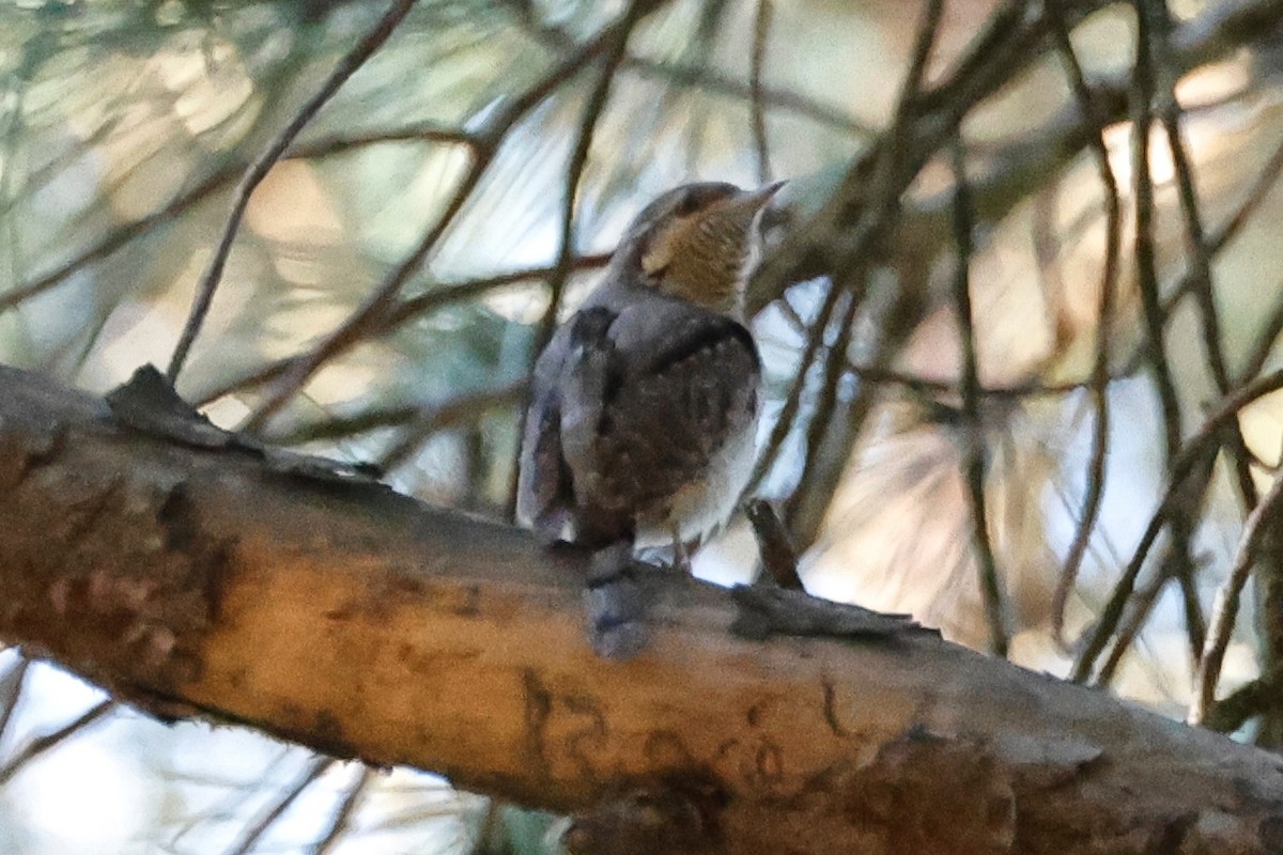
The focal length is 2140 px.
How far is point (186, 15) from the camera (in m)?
0.673
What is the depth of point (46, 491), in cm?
51.7
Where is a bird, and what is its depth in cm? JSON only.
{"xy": [648, 398], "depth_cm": 63.2}
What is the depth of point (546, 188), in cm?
73.3
